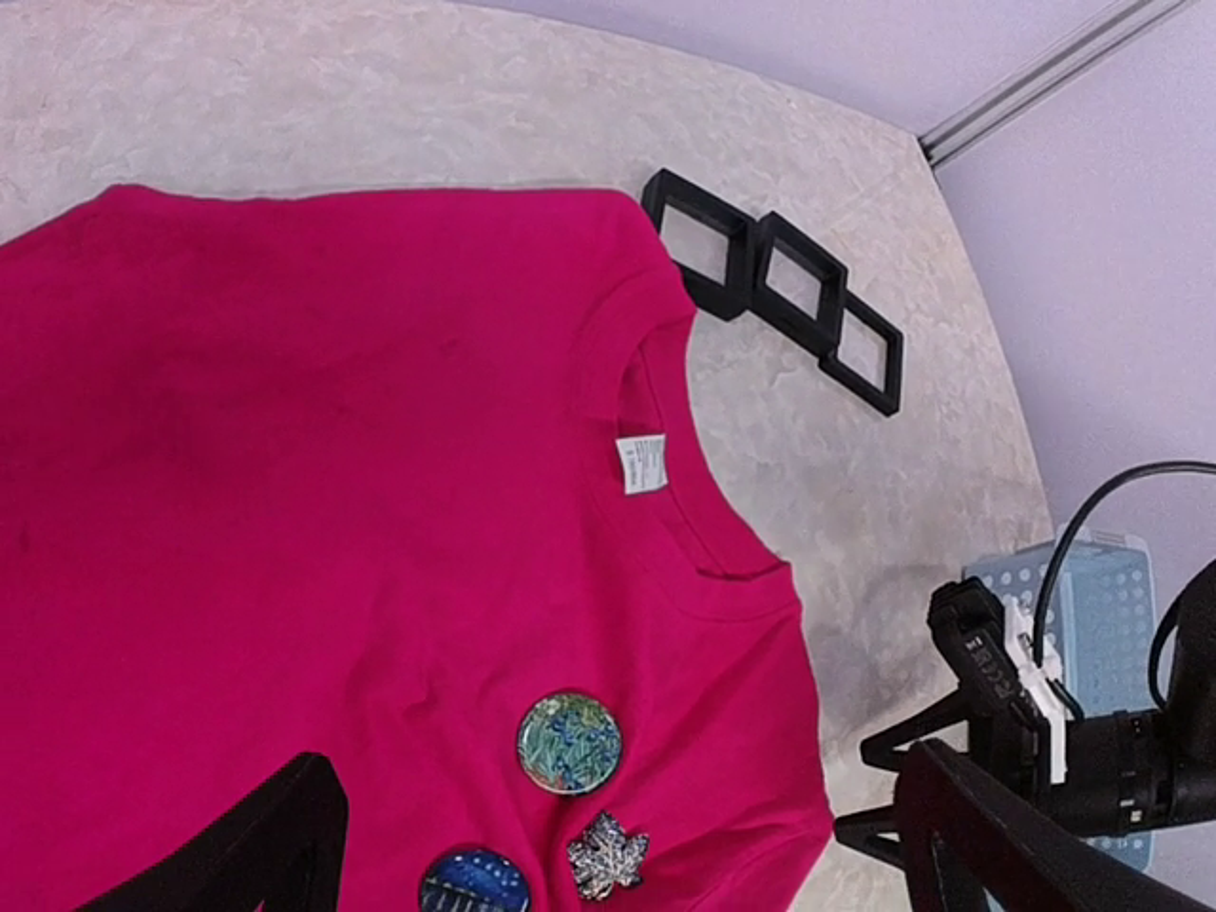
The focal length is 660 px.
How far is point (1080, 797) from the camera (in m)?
0.201
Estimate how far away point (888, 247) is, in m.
0.484
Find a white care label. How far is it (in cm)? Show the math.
Position in the image: (643, 455)
Edges: (640, 438), (647, 490)
Apparent size = sqrt((647 - 640)^2 + (490 - 438)^2) = 52 px
Physical size: about 2.4 cm
Depth = focal length * physical size / apparent size = 660 * 2.4 / 52 = 30.5 cm
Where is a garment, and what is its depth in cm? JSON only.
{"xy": [318, 512], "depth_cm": 23.9}
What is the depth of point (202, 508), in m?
0.218
